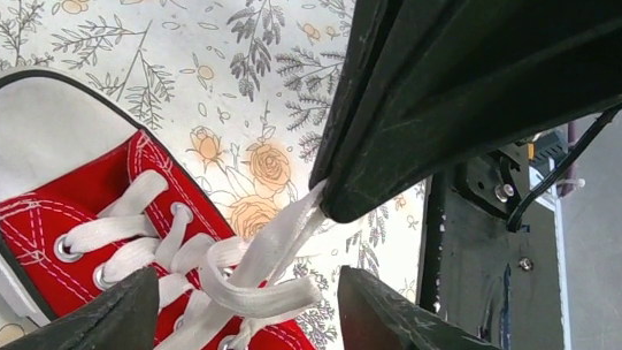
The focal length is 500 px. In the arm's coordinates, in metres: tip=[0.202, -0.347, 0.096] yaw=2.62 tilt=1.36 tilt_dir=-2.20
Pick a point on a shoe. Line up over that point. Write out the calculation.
Shoe: at (83, 208)
Going straight down, the gripper lands at: (249, 279)
Error right in the picture ≈ -0.046 m
Error up in the picture ≈ 0.029 m
Picture right, in the arm's axes = (cos(yaw), sin(yaw)) = (cos(2.62), sin(2.62)) = (-0.867, 0.498)
Picture up, in the arm's axes = (-sin(yaw), cos(yaw)) = (-0.498, -0.867)
Move = error right · picture right + error up · picture up = -0.046 · (-0.867, 0.498) + 0.029 · (-0.498, -0.867) = (0.025, -0.048) m
Goal = tip + move = (0.202, -0.347) + (0.025, -0.048) = (0.227, -0.395) m
Length of the move = √(0.025² + (-0.048)²) = 0.054 m
Lined up already (within 0.02 m)? 0.054 ≥ 0.02, so no
